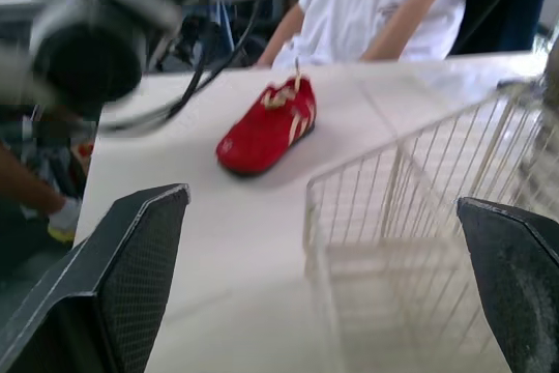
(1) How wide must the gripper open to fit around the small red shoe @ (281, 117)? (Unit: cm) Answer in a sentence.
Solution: The small red shoe @ (281, 117) is roughly 6.5 cm across.
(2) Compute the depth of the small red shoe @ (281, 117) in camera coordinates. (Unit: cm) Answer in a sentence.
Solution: Relative to the camera, the small red shoe @ (281, 117) sits at a depth of 47.6 cm.
